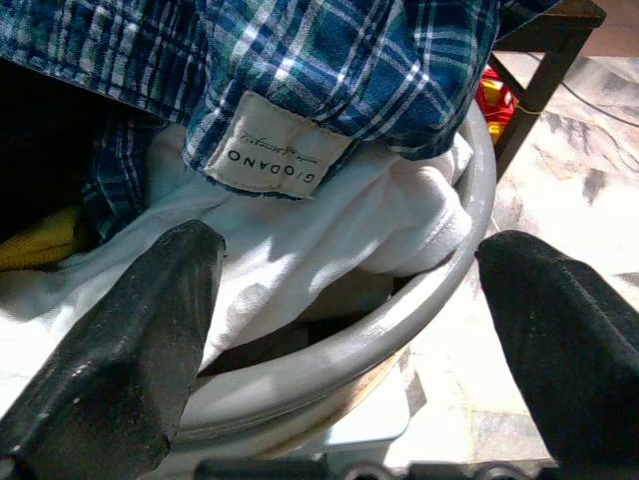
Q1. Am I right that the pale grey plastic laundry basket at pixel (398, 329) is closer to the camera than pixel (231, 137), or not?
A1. no

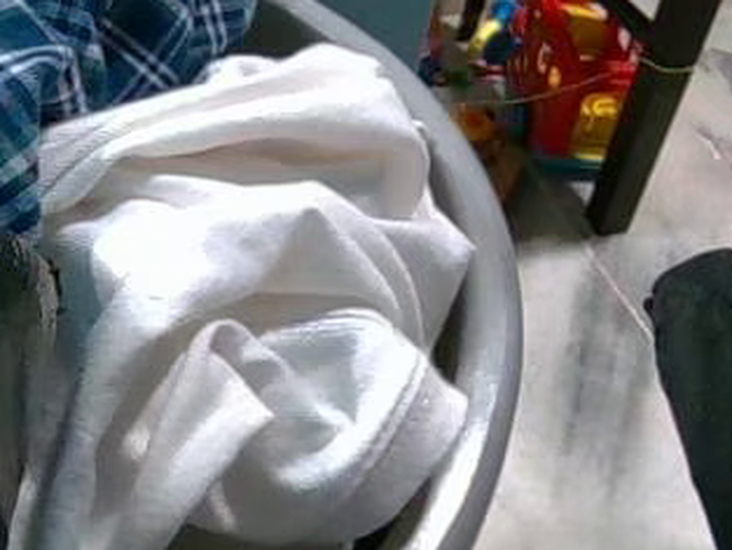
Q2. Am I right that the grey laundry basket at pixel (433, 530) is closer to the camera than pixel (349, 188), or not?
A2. yes

